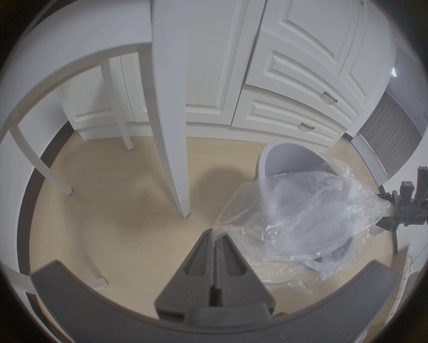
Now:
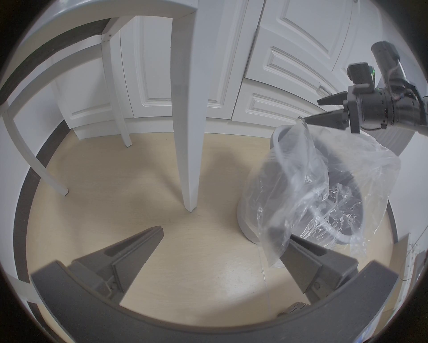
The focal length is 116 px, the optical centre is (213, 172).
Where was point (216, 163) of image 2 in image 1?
[213, 169]
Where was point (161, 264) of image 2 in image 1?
[154, 264]
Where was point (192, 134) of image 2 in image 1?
[173, 159]
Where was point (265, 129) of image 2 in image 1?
[266, 135]
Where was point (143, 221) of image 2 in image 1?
[140, 223]
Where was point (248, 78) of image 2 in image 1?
[248, 84]
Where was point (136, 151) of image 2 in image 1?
[137, 155]
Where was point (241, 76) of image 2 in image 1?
[241, 82]
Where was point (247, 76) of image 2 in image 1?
[246, 82]
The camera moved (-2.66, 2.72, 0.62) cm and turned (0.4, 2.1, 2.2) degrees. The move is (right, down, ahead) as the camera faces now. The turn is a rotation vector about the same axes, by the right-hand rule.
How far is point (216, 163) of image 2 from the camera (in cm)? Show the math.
Same point in image 1: (213, 169)
Lens distortion: small
Without the rotation = (213, 169) rotated by (-0.4, -2.1, -2.2) degrees = (209, 170)
Parallax in x = 209 - 216 = -7 px, too small to triangulate
Depth by eye ≈ 42.6 cm
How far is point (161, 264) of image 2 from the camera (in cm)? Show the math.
Same point in image 1: (154, 264)
Lens distortion: too large to triangulate
Depth by eye ≈ 21.3 cm
